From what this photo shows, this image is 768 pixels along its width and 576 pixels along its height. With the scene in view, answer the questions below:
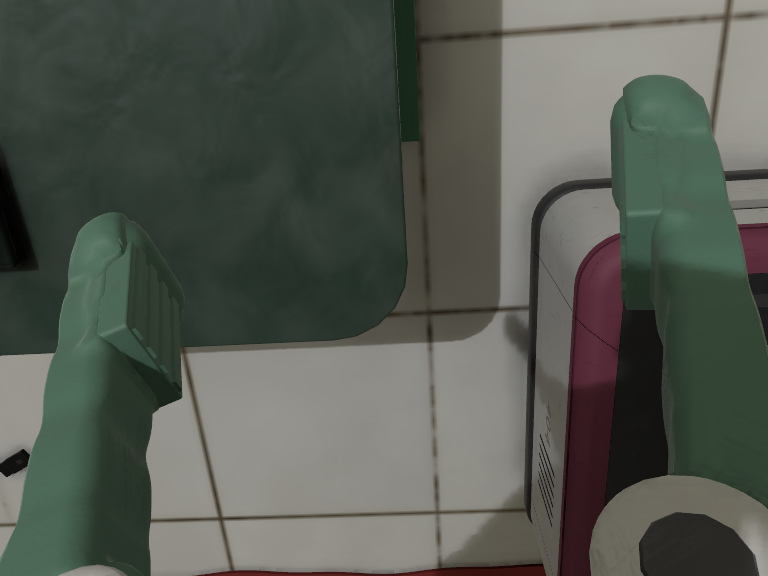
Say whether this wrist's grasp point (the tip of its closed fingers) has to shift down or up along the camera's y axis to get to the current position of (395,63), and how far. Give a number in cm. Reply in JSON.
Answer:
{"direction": "up", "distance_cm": 10.0}

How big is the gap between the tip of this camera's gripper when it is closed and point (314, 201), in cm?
21.9

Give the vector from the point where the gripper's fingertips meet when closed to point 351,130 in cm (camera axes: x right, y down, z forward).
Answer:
(-1.6, -6.8, 19.8)

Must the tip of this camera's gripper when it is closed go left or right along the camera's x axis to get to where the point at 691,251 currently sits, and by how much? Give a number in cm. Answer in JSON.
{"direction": "right", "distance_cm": 4.5}

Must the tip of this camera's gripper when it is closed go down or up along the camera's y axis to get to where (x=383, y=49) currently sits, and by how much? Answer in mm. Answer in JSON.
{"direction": "up", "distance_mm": 107}

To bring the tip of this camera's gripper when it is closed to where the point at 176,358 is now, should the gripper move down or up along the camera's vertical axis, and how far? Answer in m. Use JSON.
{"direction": "down", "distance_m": 0.033}

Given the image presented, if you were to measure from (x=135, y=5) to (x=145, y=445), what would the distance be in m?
0.283

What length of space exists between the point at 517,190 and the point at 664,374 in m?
0.586

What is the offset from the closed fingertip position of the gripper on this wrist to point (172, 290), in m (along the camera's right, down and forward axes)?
(-0.047, 0.020, 0.004)

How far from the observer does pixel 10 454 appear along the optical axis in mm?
805

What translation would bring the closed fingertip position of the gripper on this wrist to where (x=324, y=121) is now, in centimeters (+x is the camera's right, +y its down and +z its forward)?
(-3.1, -7.3, 19.6)

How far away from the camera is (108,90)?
328mm

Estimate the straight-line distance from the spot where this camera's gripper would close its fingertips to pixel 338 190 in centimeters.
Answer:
21.5

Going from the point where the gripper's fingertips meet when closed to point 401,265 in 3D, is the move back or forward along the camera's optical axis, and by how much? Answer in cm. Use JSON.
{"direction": "forward", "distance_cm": 22.7}

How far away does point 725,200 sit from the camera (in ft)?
0.300

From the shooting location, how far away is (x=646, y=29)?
1.901ft

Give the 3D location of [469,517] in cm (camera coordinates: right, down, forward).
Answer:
(11.7, 31.5, 82.1)

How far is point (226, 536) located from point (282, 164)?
68.1cm

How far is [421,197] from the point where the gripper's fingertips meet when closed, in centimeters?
52.4

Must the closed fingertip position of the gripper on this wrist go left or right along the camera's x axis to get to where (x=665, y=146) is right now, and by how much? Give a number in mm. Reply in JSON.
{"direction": "right", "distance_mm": 50}
